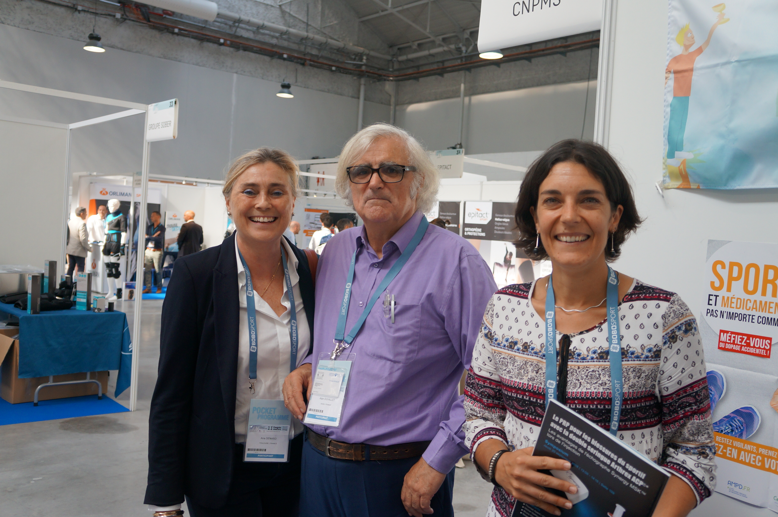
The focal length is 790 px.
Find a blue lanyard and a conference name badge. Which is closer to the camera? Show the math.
Blue lanyard: pixel (611, 342), depth: about 174.7 cm
Conference name badge: pixel (329, 390), depth: about 222.7 cm
Comparison: 174.7 < 222.7
Closer: blue lanyard
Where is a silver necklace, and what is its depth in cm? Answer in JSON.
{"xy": [576, 310], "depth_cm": 182.4}
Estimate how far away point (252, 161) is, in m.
2.399
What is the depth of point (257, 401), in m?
2.317
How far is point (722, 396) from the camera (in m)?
2.305
